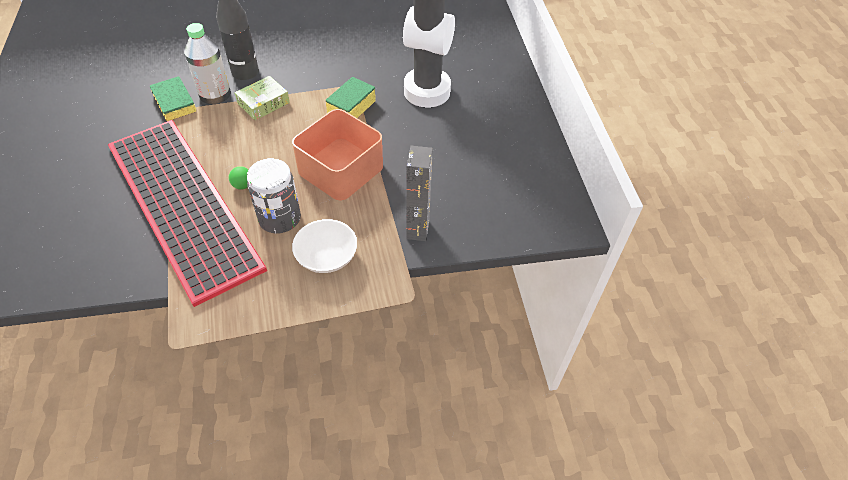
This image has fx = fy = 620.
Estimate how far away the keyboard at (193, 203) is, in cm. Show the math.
Physical span ≈ 12.8 cm
Edge pixels: (151, 226), (217, 191)
Span in pixels = √((217 - 151)² + (226 - 191)²) = 75 px
Depth = focal length · physical span / span in pixels = 620 · 12.8 / 75 = 105.8 cm
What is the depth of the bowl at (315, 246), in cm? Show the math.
Physical span ≈ 10.8 cm
Edge pixels: (292, 246), (356, 246)
Span in pixels = 356 - 292 = 64 px
Depth = focal length · physical span / span in pixels = 620 · 10.8 / 64 = 104.6 cm
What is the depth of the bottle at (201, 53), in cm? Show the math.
Physical span ≈ 16.4 cm
Edge pixels: (192, 24), (218, 102)
Span in pixels = √((218 - 192)² + (102 - 24)²) = 82 px
Depth = focal length · physical span / span in pixels = 620 · 16.4 / 82 = 124.0 cm
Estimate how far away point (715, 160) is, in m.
2.093
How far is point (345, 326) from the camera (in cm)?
167.5
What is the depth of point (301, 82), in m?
1.354
